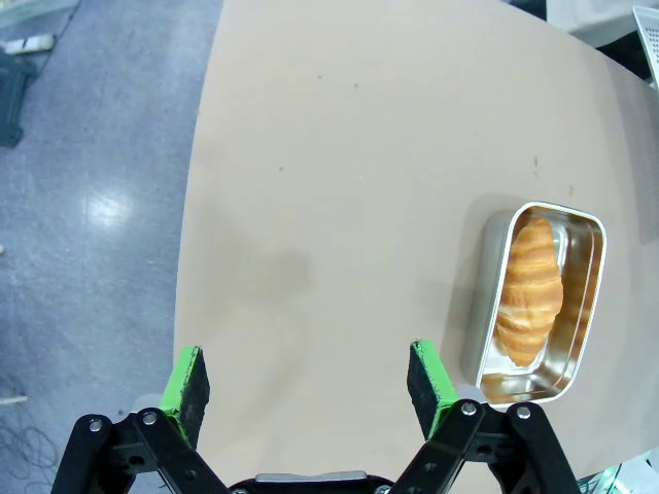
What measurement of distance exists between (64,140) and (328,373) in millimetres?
1238

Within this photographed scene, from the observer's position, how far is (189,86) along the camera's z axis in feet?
3.406

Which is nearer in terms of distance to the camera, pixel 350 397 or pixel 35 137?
pixel 350 397

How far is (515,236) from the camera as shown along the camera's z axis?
1.082ft

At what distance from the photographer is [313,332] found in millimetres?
322

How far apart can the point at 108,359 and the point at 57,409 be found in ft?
1.391

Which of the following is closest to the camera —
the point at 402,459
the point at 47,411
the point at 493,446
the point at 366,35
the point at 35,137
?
the point at 493,446

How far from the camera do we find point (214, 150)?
28.9 cm

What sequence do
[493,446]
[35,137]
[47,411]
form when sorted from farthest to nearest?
[47,411], [35,137], [493,446]

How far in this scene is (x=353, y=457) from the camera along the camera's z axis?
348mm

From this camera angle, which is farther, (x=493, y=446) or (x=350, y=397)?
(x=350, y=397)

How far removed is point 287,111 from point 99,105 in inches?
42.92

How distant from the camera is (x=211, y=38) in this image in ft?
3.361

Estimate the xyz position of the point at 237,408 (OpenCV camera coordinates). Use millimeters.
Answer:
(-87, 147, 324)

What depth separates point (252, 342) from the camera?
12.45 inches

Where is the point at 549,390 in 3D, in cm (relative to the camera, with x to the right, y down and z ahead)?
(22.8, 14.4, 32.3)

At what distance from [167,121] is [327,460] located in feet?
3.491

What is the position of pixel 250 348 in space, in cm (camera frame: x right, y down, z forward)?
(-6.9, 8.5, 31.7)

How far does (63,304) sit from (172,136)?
705 mm

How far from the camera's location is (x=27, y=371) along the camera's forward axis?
1.106 m

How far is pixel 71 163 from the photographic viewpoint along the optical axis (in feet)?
3.363

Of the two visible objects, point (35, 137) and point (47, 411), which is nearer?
point (35, 137)

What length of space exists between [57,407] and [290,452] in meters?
1.394
